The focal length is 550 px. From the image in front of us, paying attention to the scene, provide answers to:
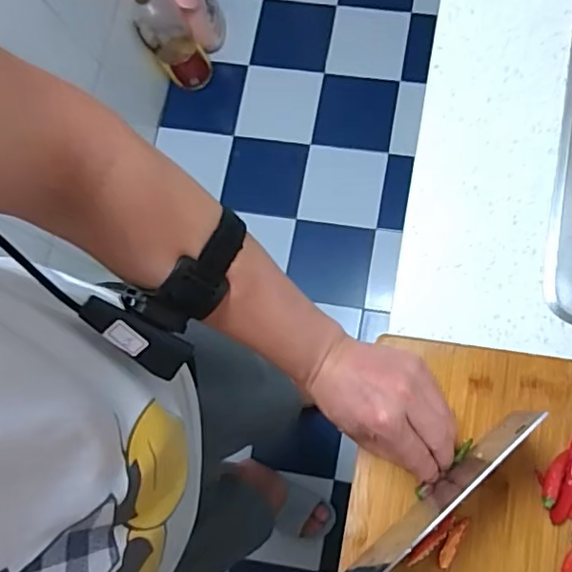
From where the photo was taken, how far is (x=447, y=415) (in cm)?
39.5

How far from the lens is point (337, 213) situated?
1.427 m

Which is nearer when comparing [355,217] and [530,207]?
[530,207]

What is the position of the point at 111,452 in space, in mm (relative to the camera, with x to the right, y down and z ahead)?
(-99, 101, 350)

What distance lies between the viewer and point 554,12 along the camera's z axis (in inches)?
20.26

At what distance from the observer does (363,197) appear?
1414 mm

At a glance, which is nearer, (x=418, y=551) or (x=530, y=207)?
(x=418, y=551)

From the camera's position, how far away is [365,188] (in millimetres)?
1419

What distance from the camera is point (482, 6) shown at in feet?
1.770

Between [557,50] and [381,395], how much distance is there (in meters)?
0.387

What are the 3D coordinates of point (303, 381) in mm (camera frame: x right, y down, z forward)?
(17, 73, 409)

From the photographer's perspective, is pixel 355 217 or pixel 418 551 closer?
pixel 418 551

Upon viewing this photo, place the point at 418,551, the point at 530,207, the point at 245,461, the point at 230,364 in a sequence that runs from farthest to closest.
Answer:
the point at 245,461 → the point at 230,364 → the point at 530,207 → the point at 418,551

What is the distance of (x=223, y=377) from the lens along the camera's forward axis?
0.603 m

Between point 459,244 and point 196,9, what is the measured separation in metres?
1.252

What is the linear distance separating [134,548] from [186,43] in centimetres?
140.1

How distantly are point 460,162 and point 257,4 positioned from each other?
1341mm

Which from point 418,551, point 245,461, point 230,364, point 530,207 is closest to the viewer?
point 418,551

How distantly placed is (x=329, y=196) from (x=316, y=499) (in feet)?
2.463

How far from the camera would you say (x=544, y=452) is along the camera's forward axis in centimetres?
40.2

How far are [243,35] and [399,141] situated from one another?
0.537m

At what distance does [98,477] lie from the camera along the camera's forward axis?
33.3 centimetres

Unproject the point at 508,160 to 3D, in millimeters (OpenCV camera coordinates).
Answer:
(211, -116, 490)
